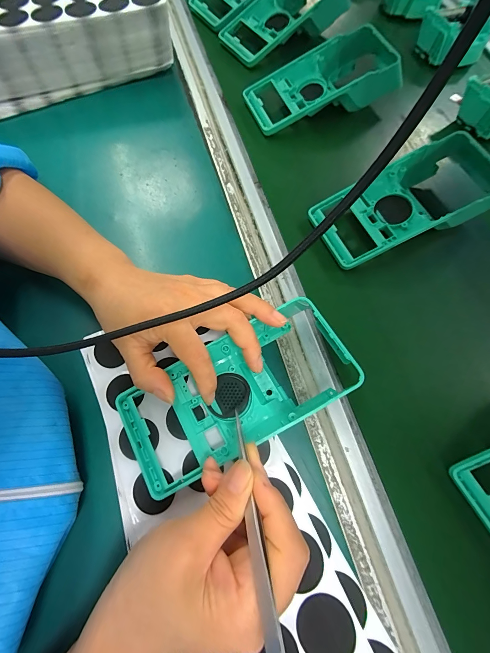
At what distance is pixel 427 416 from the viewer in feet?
0.941

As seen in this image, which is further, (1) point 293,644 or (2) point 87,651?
(1) point 293,644

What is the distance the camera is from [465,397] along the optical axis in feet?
0.960

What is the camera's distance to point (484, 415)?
0.288m

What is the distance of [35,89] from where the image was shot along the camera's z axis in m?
0.336

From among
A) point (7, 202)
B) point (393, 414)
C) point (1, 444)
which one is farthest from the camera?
point (393, 414)

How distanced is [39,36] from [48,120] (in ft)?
0.261

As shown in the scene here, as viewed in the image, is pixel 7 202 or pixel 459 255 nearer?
pixel 7 202

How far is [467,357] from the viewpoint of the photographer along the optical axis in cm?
30.7

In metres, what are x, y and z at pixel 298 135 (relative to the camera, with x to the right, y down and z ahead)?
(0.063, -0.249, 0.395)

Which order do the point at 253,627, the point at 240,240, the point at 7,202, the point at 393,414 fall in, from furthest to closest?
the point at 240,240 → the point at 393,414 → the point at 7,202 → the point at 253,627

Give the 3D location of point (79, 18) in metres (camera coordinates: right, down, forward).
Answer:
(-0.185, -0.339, 0.303)

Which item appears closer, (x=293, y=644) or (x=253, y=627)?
(x=253, y=627)

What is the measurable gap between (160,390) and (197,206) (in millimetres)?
223

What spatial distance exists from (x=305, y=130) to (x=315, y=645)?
19.75 inches

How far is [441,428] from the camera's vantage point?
0.284 meters

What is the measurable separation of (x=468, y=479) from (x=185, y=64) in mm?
575

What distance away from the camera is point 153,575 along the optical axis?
0.138m

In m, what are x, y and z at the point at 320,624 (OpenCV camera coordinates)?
(0.044, 0.186, 0.193)

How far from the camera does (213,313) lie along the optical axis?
21.0 cm

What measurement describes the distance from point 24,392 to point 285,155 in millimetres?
381

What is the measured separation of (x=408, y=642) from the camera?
8.55 inches

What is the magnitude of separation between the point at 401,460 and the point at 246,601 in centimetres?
19.3
